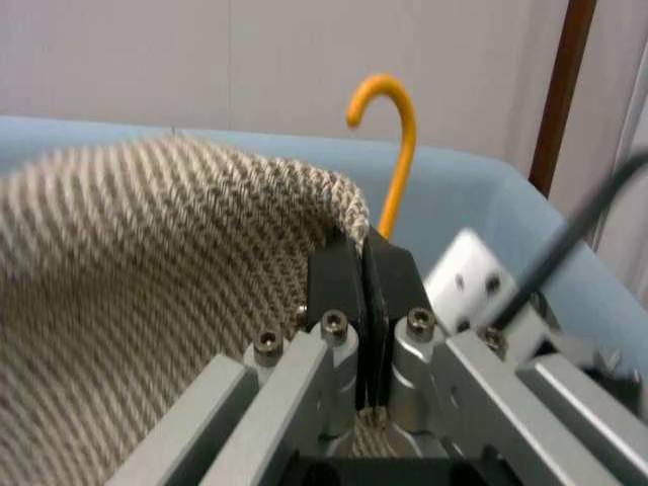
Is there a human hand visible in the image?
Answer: No, there is not.
Give me the depth of the garment located at (151, 274). Round it.
Answer: ~16 centimeters.
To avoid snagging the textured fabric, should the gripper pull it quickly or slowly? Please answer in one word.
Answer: Slowly
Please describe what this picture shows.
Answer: A metal robotic gripper with black fingertips is positioned against a beige and brown woven or knitted fabric in a light blue bin, with a curved yellow-orange hook and a white object with dark holes nearby.
Give me the range from the camera to point (143, 351). Round it.
Answer: ~17 centimeters.
What is the depth separation between point (99, 401) and point (488, 198), the farther of the two? Round it.
Answer: ~55 centimeters.
